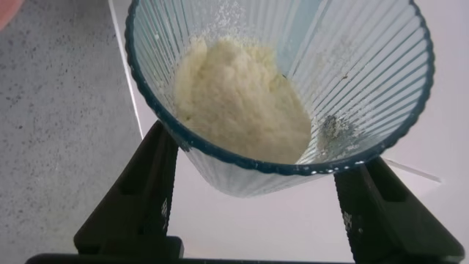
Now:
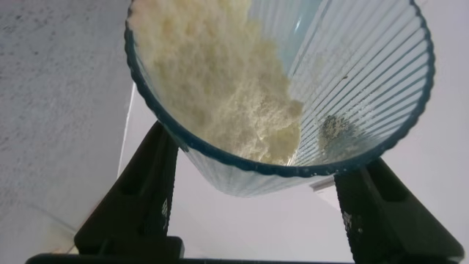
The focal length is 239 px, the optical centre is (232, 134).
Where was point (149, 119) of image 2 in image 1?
hidden
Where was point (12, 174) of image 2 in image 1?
[40, 243]
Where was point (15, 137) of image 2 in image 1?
[30, 208]
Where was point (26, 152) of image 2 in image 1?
[46, 219]
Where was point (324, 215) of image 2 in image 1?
hidden
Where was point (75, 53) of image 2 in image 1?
[62, 117]
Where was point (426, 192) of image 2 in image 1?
out of view
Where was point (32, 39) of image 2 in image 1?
[11, 115]
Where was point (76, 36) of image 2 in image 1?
[57, 101]
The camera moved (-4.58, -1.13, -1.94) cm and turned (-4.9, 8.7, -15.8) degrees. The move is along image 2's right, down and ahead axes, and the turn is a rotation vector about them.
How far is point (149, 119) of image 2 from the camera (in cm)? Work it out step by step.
In image 1: hidden, so can't triangulate
Depth by eye: about 54.6 cm
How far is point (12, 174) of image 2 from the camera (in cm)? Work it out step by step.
In image 1: (40, 243)
Lens distortion: small
Without the rotation = (40, 243) rotated by (4.9, -8.7, 15.8) degrees = (-46, 166)
Parallax in x = -46 - 12 = -58 px
Pixels from centre = -46 - 232 = -278 px
Depth = (focal length * move right - pixels from centre * move ahead) / parallax = (239 * (-4.58) - (-278) * (-1.94)) / (-58) = (-1094.62 - 539.32) / (-58) = -1633.94 / (-58) = 28.2 cm
